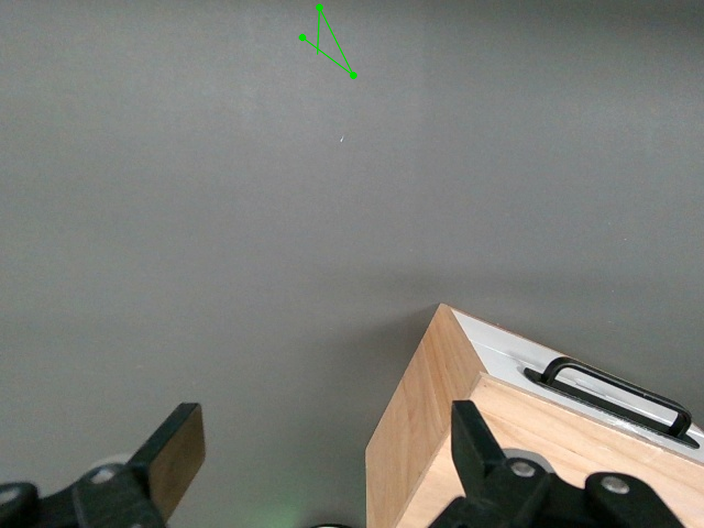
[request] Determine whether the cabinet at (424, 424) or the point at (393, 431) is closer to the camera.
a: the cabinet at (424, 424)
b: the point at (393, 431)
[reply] a
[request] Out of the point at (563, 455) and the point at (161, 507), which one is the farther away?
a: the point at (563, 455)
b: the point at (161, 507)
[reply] a
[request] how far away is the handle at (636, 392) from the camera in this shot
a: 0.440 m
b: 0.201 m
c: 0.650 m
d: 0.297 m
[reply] a
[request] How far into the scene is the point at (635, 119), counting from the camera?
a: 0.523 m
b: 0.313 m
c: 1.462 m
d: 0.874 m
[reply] a
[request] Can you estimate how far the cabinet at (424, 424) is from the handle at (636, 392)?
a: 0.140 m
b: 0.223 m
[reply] b
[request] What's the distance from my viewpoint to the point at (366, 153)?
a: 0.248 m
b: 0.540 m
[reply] b
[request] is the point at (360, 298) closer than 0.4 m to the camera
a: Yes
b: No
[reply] b
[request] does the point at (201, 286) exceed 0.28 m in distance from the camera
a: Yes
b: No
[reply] a
